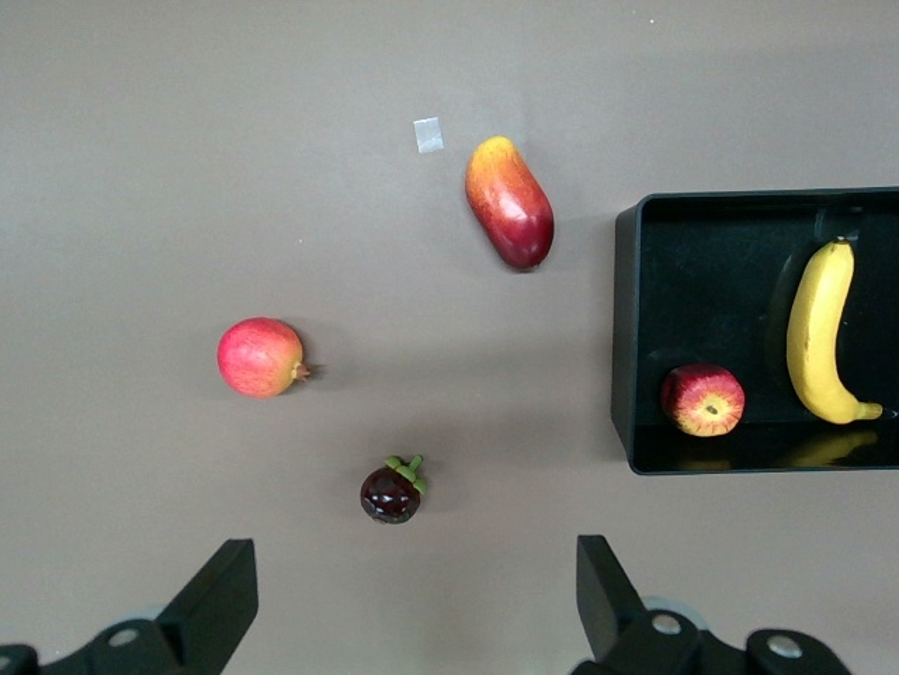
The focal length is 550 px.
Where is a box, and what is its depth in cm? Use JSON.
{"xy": [710, 263], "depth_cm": 53.7}
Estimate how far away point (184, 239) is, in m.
0.543
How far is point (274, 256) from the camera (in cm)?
54.4
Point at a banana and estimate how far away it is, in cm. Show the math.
Position in the image: (822, 291)
Endpoints: (810, 257), (841, 423)
Apparent size = sqrt((841 - 810)^2 + (423 - 257)^2) = 169 px
Actual size ≈ 16.9 cm
Depth = focal length * actual size / apparent size = 550 * 16.9 / 169 = 55.0 cm
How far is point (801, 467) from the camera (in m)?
0.470
